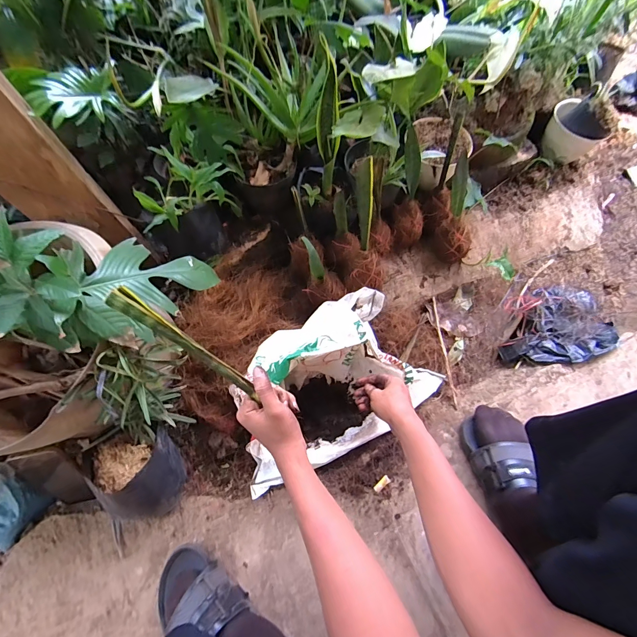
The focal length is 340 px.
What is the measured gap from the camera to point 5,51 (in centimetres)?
70.0

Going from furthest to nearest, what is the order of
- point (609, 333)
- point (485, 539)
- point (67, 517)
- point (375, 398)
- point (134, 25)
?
point (134, 25), point (609, 333), point (67, 517), point (375, 398), point (485, 539)

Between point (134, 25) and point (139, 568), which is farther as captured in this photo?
point (134, 25)

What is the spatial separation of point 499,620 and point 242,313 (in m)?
0.542

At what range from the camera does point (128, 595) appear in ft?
1.804

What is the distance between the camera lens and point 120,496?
1.661 feet

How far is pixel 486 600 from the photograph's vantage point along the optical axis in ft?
1.050

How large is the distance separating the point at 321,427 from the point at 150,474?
1.007 feet

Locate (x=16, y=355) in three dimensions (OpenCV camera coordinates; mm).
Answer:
(-595, 73, 668)

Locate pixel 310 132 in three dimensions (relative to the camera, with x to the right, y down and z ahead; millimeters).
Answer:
(-15, -365, 660)

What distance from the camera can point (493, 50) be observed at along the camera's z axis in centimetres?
66.1

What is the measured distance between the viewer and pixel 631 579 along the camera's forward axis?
0.230m

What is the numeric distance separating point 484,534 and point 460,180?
610mm

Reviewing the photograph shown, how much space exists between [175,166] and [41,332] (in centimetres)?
38.8

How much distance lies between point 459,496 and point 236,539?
15.37 inches

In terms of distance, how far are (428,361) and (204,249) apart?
542 millimetres

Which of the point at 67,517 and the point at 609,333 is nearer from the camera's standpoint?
the point at 67,517

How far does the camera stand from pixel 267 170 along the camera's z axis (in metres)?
0.727

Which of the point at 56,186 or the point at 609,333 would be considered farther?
the point at 609,333

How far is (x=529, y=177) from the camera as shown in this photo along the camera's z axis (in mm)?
875

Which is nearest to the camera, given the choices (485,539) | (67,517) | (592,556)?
(592,556)

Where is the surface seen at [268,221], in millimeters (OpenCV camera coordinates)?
(-119, -231, 803)

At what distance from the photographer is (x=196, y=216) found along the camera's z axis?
66.4cm
